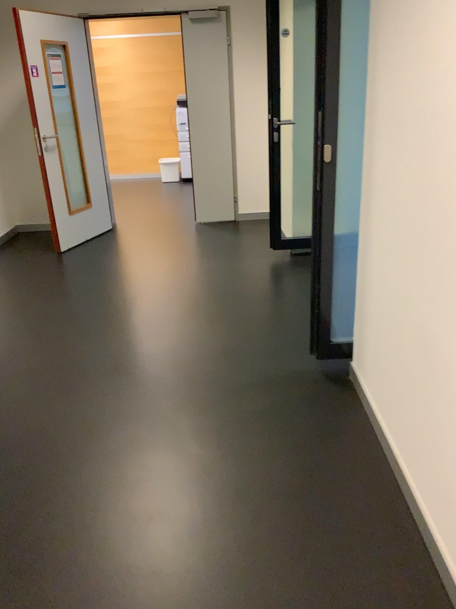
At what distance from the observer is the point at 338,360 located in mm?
2615

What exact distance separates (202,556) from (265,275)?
8.54 ft

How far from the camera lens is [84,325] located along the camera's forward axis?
3409mm

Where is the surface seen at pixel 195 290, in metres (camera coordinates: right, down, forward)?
(-0.24, -0.10, 3.85)

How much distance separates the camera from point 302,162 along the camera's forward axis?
13.2 ft

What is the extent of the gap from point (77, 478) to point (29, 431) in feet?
1.46

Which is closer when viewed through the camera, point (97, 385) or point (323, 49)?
point (323, 49)

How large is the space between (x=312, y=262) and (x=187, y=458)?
1037 mm

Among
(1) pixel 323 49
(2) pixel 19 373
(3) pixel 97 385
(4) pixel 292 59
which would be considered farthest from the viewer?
(4) pixel 292 59

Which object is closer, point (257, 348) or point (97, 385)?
point (97, 385)

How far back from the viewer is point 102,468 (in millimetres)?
2096

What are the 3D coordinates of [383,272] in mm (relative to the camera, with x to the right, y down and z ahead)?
(594, -122, 2036)

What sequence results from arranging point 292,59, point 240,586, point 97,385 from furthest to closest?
point 292,59 → point 97,385 → point 240,586

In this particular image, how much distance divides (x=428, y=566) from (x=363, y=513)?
0.87ft

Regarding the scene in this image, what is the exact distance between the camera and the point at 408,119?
168 centimetres

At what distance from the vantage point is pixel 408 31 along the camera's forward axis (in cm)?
165

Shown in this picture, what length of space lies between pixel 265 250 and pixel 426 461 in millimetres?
3207

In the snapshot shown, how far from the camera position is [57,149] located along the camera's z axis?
15.6ft

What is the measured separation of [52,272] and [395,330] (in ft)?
10.8

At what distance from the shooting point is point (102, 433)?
2.31 metres

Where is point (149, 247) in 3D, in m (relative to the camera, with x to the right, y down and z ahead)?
(-0.73, -0.53, 4.99)

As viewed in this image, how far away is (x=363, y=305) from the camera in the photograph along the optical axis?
7.68ft

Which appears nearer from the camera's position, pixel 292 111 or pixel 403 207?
pixel 403 207
